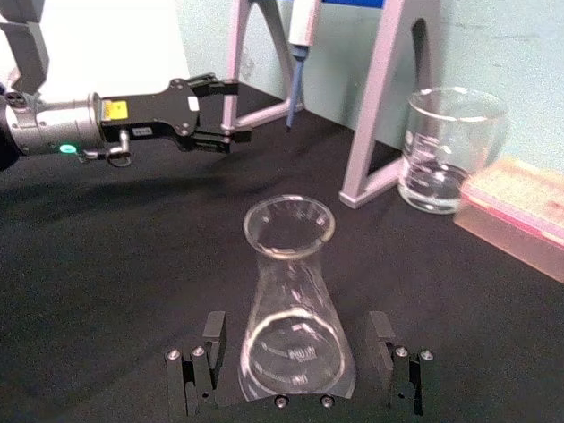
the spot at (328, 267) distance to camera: 347 mm
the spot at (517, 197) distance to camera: 337 mm
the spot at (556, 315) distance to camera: 290 mm
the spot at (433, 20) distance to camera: 351 mm
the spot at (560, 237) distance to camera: 300 mm
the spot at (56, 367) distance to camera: 277 mm
